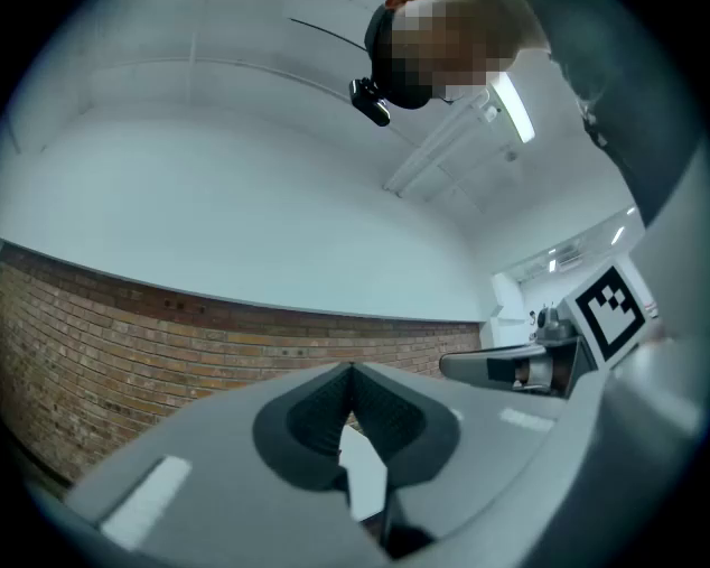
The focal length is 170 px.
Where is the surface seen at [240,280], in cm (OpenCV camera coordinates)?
(-52.6, -1.5, 68.4)

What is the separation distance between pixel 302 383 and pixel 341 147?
2.02m

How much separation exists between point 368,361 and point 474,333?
1855 millimetres

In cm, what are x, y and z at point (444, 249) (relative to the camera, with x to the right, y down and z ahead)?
(108.9, -42.4, 190.3)

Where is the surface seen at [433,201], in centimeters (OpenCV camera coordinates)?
(115.5, -121.0, 218.7)

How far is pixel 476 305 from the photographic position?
2003mm

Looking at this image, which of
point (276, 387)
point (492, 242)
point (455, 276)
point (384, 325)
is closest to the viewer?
point (276, 387)

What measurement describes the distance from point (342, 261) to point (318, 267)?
0.17m

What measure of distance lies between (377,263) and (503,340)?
2.74m

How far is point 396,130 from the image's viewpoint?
1.29m

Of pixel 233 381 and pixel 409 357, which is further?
pixel 409 357

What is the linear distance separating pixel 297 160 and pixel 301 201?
0.43m

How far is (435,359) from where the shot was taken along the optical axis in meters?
1.42

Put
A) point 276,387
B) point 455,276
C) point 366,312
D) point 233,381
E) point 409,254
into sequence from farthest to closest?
point 455,276 → point 409,254 → point 366,312 → point 233,381 → point 276,387

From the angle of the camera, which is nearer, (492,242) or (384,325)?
(384,325)

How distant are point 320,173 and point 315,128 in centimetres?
61.8

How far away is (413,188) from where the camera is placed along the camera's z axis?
1.96 meters

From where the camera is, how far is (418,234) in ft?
5.42

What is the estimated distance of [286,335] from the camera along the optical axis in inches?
33.41

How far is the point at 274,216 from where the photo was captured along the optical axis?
870 mm

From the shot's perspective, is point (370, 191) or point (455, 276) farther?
point (455, 276)

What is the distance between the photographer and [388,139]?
4.570 feet

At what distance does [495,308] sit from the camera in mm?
2071
